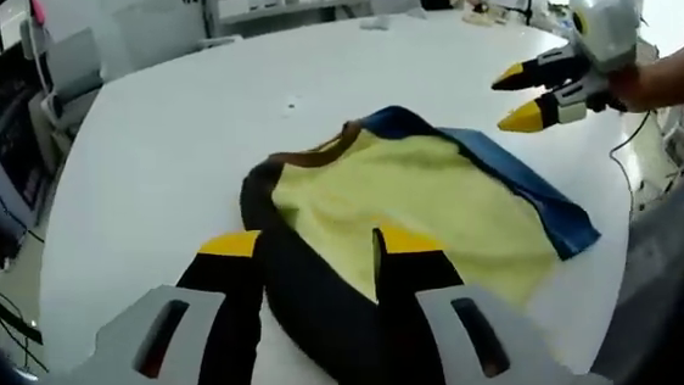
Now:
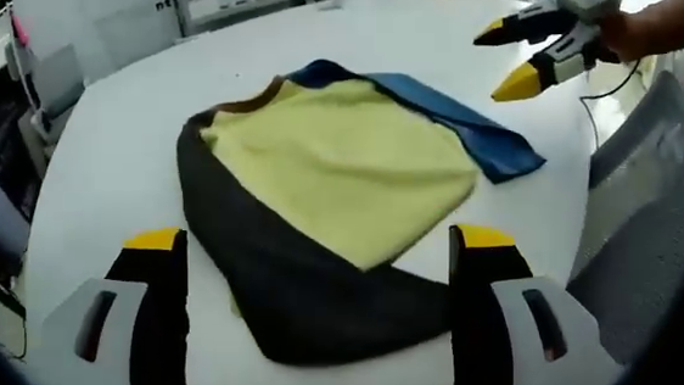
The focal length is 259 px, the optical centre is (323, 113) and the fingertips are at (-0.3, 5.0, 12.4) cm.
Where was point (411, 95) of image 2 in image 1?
[491, 160]
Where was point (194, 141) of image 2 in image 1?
[262, 203]
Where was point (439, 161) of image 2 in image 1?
[525, 243]
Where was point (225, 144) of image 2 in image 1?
[300, 208]
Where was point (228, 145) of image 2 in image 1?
[303, 210]
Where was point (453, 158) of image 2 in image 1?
[534, 237]
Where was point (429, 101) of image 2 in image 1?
[507, 168]
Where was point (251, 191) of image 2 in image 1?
[338, 272]
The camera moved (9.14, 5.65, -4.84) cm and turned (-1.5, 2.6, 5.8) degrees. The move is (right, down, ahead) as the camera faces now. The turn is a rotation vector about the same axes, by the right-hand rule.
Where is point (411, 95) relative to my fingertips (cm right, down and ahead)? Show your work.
In image 1: (491, 160)
Lens distortion: too large to triangulate
Estimated depth ≈ 34.2 cm
Right of the camera ≈ 12.2 cm
Down from the camera ≈ -2.4 cm
Offset = (right, down, depth) - fingertips = (12.2, -2.4, 34.2) - (-0.3, 5.0, 12.4) = (12.5, -7.4, 21.8) cm
Between the fingers? no
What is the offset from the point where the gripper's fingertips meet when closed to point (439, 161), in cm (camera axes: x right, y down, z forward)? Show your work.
In image 1: (525, 243)
Lens distortion: too large to triangulate
Estimated depth ≈ 23.4 cm
Right of the camera ≈ 11.5 cm
Down from the camera ≈ 4.8 cm
Offset = (right, down, depth) - fingertips = (11.5, 4.8, 23.4) - (-0.3, 5.0, 12.4) = (11.8, -0.2, 11.0) cm
Between the fingers? no
